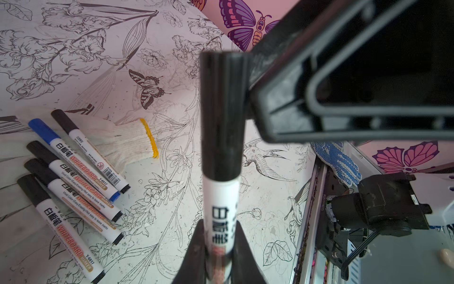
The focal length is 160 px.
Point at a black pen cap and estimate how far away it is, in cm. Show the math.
Pixel: (59, 114)
Edge pixels: (54, 110), (72, 130)
Apparent span = sqrt((72 - 54)**2 + (130 - 110)**2) = 27 px
Physical span ~ 3.4 cm
Distance = focal length * physical span / apparent span = 160 * 3.4 / 27 = 20.1 cm
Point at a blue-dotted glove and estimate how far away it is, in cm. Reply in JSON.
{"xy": [328, 150], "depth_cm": 46.8}
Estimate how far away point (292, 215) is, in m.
0.331
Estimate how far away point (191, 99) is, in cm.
35.3
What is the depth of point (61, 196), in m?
0.186
